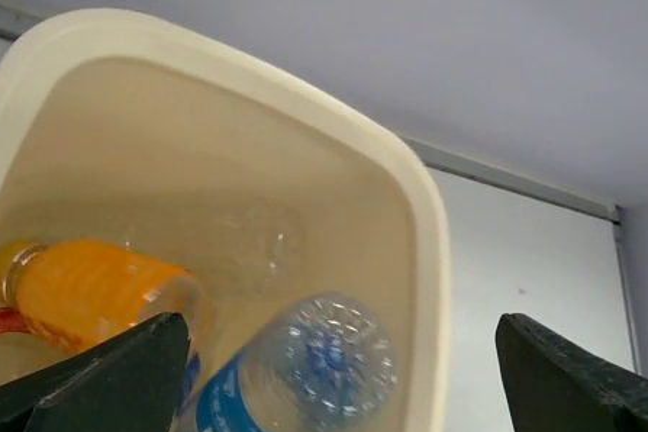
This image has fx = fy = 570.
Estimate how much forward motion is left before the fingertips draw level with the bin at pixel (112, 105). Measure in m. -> 0.133
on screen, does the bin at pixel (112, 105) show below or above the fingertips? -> above
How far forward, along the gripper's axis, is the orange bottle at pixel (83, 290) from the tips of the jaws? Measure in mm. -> 71
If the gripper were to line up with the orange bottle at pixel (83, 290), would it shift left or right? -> left
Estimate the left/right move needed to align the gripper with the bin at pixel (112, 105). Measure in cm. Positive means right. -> -10.6
